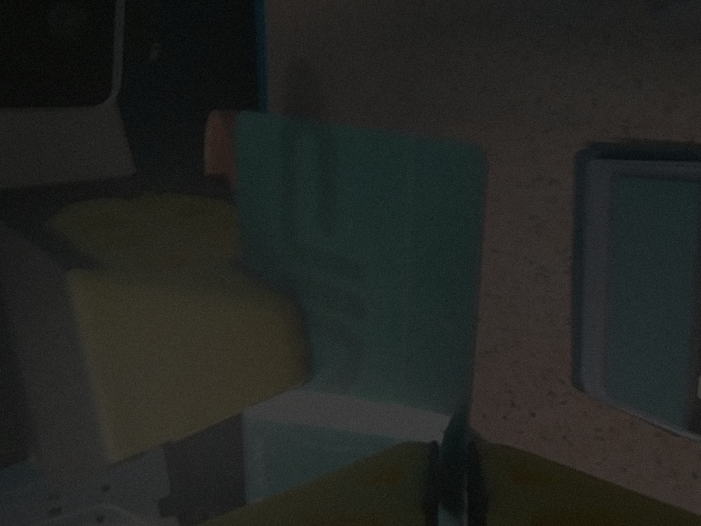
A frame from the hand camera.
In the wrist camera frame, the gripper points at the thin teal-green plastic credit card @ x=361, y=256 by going up.
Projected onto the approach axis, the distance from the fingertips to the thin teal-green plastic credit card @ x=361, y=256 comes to 1.7 centimetres.
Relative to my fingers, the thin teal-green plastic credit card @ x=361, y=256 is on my left.
